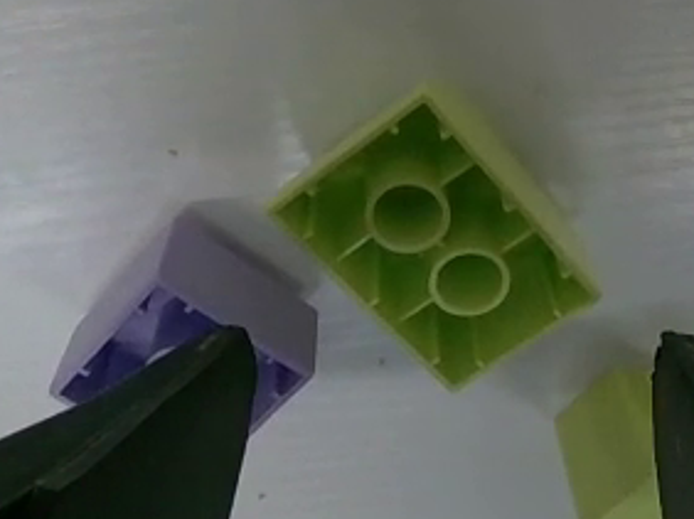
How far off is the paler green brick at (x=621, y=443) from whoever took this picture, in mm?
Maybe 178mm.

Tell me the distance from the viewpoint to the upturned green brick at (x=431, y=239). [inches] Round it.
The upturned green brick at (x=431, y=239) sits about 6in away.

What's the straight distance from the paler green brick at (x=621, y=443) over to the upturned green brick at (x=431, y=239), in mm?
~61mm

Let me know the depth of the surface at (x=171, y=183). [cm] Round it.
Looks like 17cm.

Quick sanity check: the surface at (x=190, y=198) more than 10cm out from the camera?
Yes.

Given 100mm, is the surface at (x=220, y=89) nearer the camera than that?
No.

